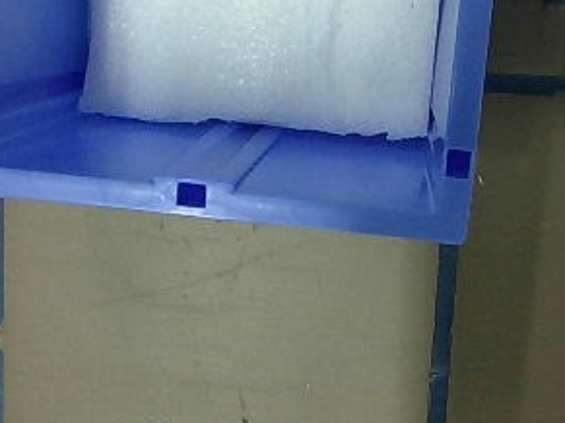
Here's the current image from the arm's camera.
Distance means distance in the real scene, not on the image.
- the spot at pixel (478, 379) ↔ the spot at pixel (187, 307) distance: 0.159 metres
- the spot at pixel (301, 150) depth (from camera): 0.405 metres
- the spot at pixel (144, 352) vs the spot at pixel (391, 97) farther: The spot at pixel (144, 352)
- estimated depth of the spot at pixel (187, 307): 0.491 metres
